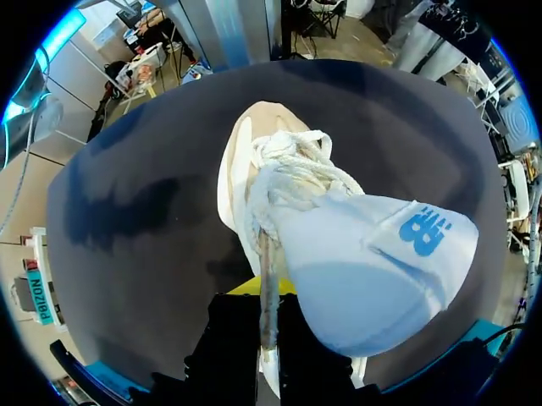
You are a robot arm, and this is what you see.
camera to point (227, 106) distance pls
0.227 metres

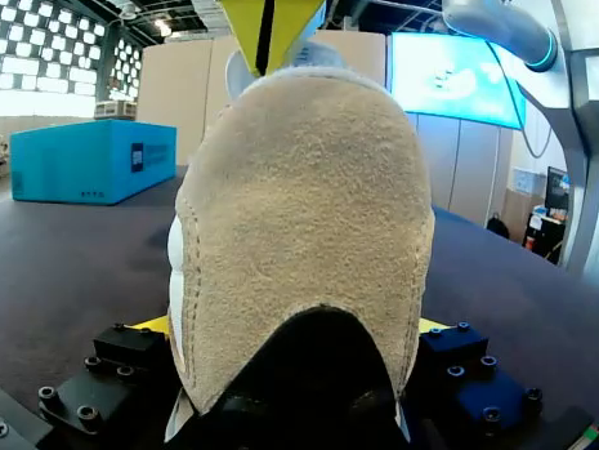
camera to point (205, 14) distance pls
3.980 metres

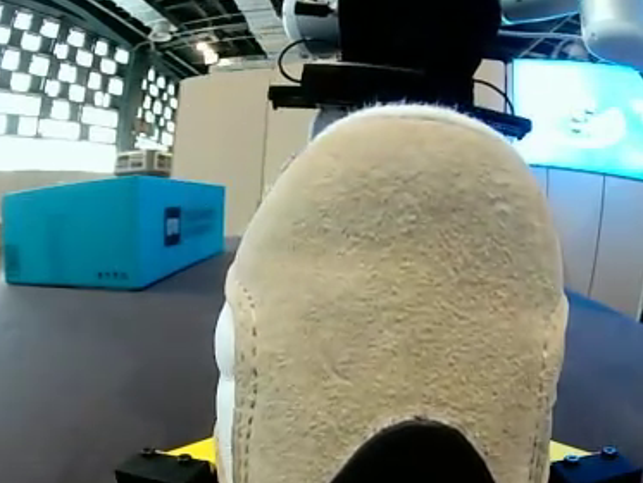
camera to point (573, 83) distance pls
1.509 metres

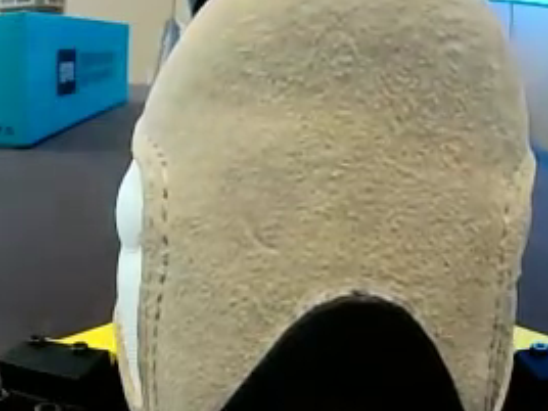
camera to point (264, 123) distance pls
0.066 metres

